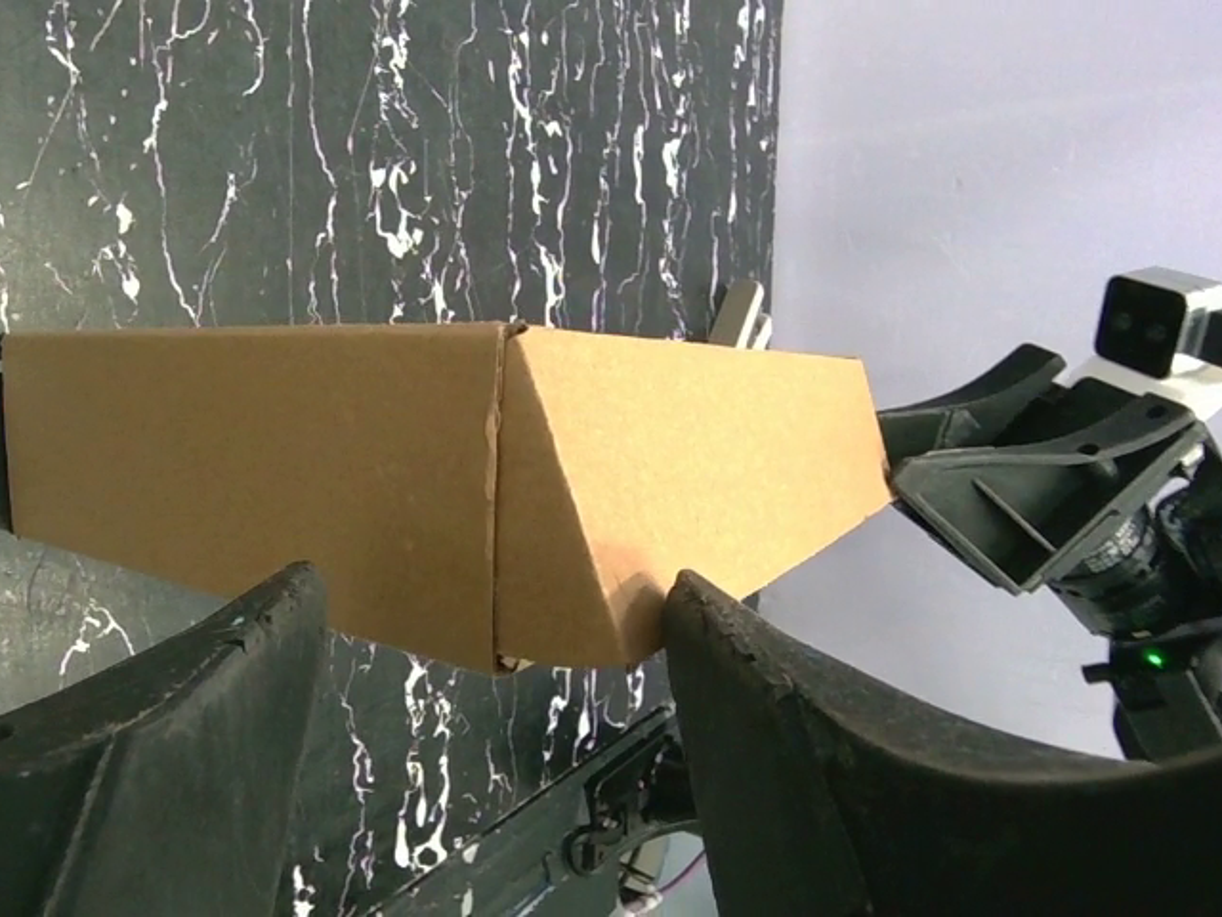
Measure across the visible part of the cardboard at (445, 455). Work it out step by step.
True size ~ 5.9 cm
Endpoints: (443, 326), (450, 662)
Size in the image = sqrt((450 - 443)**2 + (662 - 326)**2) = 336 px
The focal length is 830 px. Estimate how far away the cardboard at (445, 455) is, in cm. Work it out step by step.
Depth = focal length * true size / size in the image = 830 * 5.9 / 336 = 14.6 cm
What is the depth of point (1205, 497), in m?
0.37
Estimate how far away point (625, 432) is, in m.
0.15
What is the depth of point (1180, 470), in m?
0.35
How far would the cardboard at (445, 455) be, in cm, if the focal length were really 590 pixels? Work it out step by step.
Depth = focal length * true size / size in the image = 590 * 5.9 / 336 = 10.4 cm
